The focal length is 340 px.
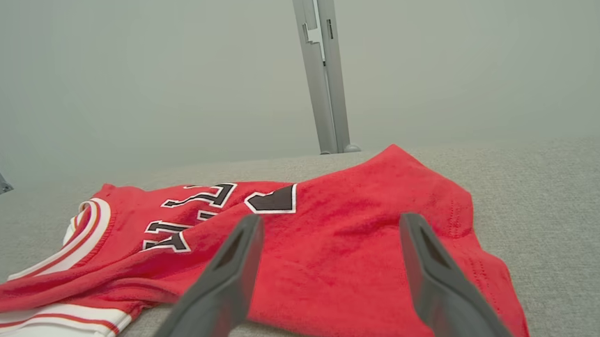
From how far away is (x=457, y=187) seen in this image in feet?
0.91

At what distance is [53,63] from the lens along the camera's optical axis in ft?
2.72

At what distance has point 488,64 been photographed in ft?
2.11

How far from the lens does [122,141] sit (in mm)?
890

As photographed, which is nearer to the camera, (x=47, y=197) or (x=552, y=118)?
(x=47, y=197)

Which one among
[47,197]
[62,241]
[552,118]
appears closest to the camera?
[62,241]

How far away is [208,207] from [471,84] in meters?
0.58

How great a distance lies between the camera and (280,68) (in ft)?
2.38

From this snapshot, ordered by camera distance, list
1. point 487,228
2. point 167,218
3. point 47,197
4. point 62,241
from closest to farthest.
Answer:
point 487,228 < point 167,218 < point 62,241 < point 47,197

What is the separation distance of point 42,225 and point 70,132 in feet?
1.93

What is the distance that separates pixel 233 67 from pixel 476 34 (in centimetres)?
47.4

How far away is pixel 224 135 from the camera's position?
825 millimetres

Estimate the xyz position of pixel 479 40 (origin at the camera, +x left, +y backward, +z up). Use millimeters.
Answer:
(-330, -630, 235)

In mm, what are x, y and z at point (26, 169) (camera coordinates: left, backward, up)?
(778, -1006, -4)

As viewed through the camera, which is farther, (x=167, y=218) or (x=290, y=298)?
(x=167, y=218)

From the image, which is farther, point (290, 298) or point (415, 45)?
point (415, 45)

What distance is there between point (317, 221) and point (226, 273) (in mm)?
181

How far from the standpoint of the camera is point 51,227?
0.41 meters

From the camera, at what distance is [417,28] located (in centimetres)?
64.7

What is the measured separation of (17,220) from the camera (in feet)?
1.50

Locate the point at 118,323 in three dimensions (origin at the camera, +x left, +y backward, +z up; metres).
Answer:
(0.129, -0.241, -0.111)

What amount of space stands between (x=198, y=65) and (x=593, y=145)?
0.70 m

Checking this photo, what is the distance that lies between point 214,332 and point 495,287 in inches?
7.45
